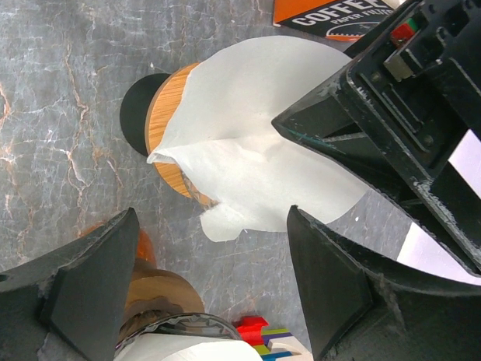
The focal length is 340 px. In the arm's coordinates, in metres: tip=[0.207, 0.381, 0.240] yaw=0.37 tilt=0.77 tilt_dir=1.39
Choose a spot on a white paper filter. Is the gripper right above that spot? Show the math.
White paper filter: at (282, 172)
Spot straight below the gripper: (113, 144)
Gap right in the image ~ 0.057 m
Gap up in the image ~ 0.008 m (measured parallel to the ground, though from here the point appears below the landing spot)
Image right, in the arm's axes = (cos(yaw), sin(yaw)) = (cos(0.37), sin(0.37)) = (0.932, 0.362)
Image up, in the arm's axes = (-sin(yaw), cos(yaw)) = (-0.362, 0.932)
Move = gap right * image right + gap up * image up = 0.057 * (0.932, 0.362) + 0.008 * (-0.362, 0.932) = (0.050, 0.028) m
New position = tip + move = (0.207, 0.381) + (0.050, 0.028) = (0.257, 0.409) m
Distance to move = sqrt(0.050**2 + 0.028**2) = 0.057 m
Lined up (within 0.02 m)? 0.057 >= 0.02, so no
